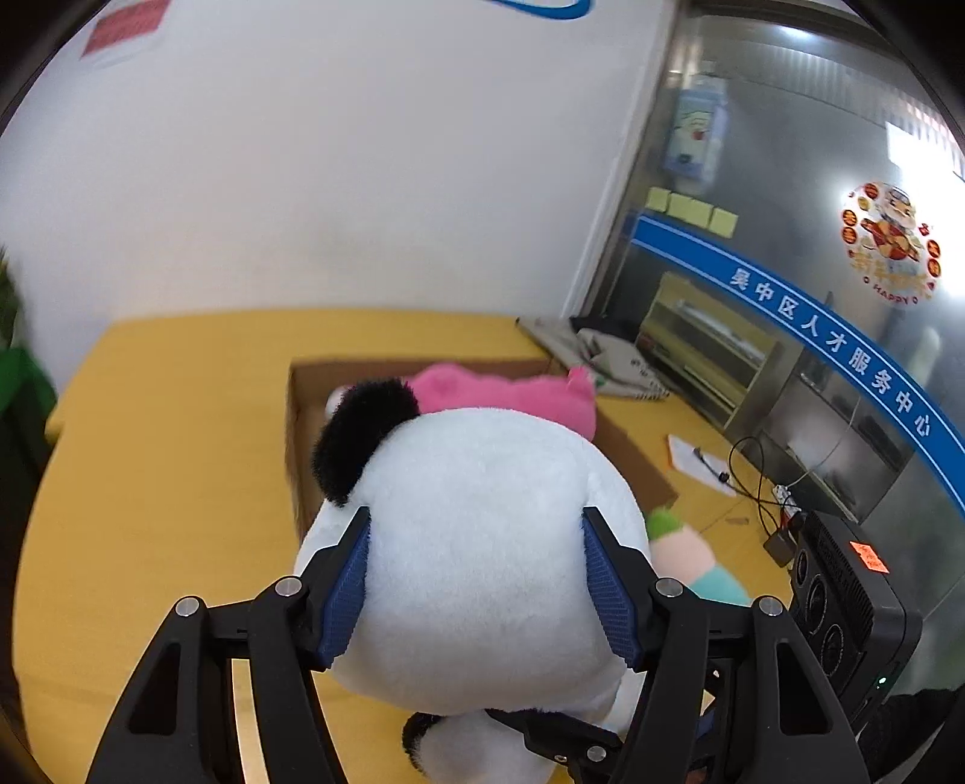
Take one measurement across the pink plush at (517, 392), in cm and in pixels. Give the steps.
Real size ≈ 25.2 cm
Opposite edges: (412, 376), (595, 405)
Apparent size = sqrt((595 - 412)^2 + (405 - 376)^2) = 185 px
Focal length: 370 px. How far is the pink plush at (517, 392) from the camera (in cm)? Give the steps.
Distance = focal length * real size / apparent size = 370 * 25.2 / 185 = 50.4 cm
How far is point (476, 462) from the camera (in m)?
0.114
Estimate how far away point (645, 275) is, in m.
1.019
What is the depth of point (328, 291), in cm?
78.7
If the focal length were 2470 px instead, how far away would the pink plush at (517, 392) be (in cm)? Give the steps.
Distance = focal length * real size / apparent size = 2470 * 25.2 / 185 = 336.5 cm
